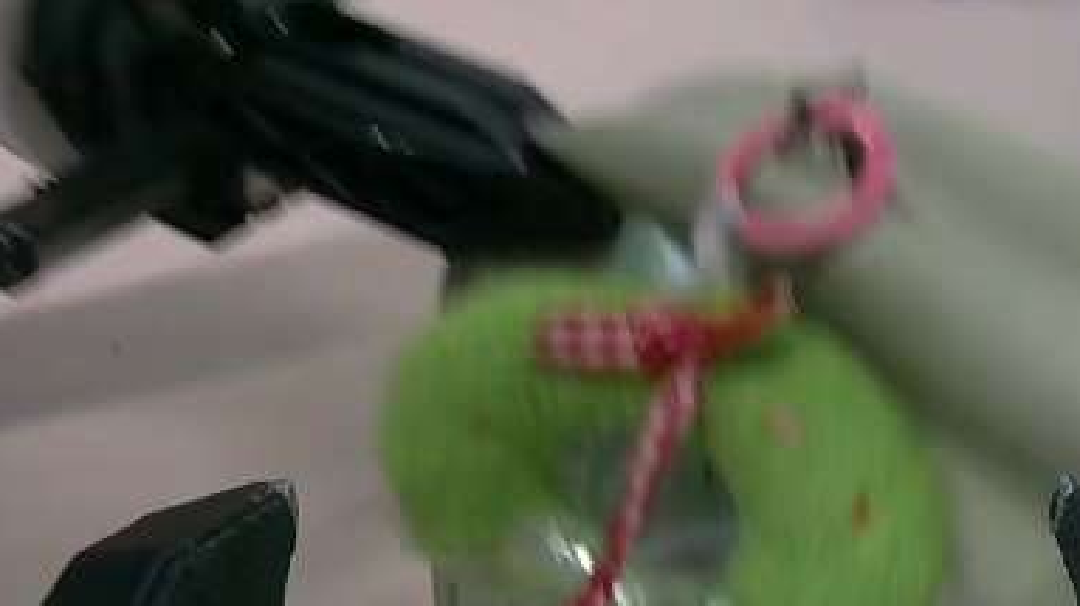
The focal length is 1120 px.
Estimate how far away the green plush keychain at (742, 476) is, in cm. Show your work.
True size: about 6.7 cm
Endpoints: (405, 514), (929, 456)
Apparent size = sqrt((929 - 405)^2 + (514 - 456)^2) = 527 px
Depth = focal length * true size / apparent size = 1120 * 6.7 / 527 = 14.2 cm
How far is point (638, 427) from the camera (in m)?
0.131
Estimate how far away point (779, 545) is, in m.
0.127
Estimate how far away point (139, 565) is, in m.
0.075
